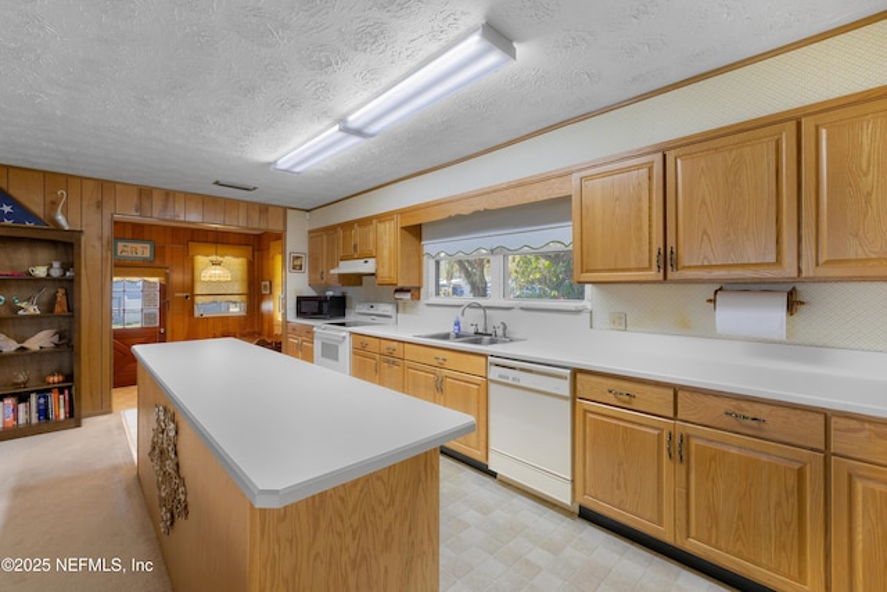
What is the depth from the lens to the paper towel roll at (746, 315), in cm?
190.1
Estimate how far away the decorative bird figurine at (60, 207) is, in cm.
367.4
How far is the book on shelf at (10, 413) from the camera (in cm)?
340.8
